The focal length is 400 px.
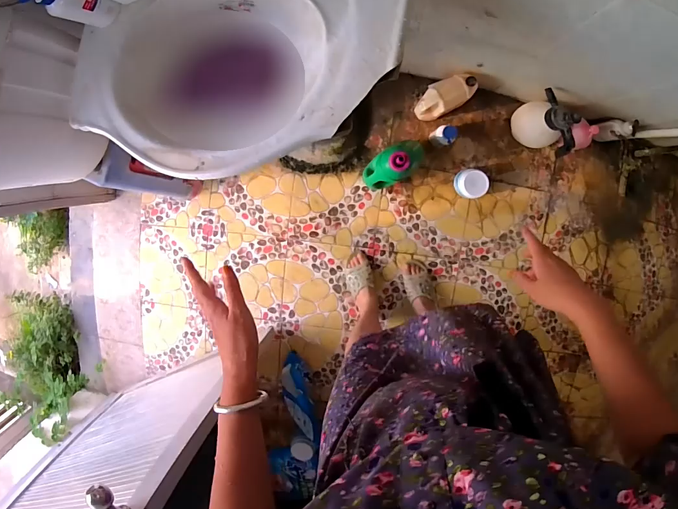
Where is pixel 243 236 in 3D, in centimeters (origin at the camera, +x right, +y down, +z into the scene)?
(-33.7, -6.8, 138.0)

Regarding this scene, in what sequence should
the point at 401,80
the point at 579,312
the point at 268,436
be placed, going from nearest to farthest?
the point at 579,312
the point at 401,80
the point at 268,436

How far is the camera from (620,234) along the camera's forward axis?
4.190 feet

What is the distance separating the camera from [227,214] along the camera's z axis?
136.8cm

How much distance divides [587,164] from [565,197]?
16.2 centimetres

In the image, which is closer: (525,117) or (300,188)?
(525,117)

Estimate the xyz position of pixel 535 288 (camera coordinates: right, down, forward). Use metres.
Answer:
(0.255, 0.041, 0.471)

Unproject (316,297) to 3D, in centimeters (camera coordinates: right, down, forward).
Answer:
(-8.0, 15.0, 139.3)

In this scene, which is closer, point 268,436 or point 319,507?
point 319,507

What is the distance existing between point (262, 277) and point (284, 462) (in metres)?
0.769

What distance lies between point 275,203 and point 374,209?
339 mm

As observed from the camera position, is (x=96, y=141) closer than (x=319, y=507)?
No

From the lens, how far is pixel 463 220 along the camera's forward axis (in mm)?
1301

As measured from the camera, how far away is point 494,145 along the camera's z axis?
4.144 ft

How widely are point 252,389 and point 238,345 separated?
5.4 cm

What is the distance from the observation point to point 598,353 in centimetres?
37.8

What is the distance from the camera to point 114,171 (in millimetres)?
870

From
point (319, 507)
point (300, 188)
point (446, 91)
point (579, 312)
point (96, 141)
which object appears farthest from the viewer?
point (300, 188)

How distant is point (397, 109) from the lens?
1.269 metres

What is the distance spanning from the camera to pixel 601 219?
126.6 cm

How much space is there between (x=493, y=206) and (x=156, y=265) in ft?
4.156

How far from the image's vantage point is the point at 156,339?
1493mm

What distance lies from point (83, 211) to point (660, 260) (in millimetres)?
2428
